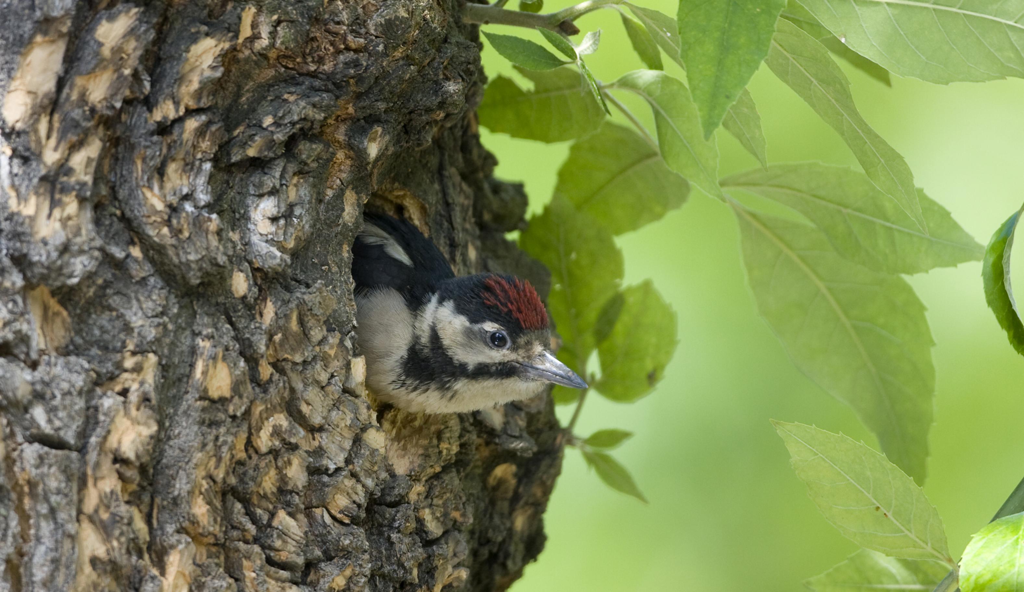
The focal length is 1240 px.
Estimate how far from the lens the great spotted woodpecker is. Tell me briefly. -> About 408 mm.
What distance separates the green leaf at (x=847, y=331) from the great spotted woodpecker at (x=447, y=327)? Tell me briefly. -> It's about 129 mm.
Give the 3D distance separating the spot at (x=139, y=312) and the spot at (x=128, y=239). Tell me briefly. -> Around 18 mm.
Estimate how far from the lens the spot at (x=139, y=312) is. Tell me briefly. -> It's roughly 299 mm from the lens.
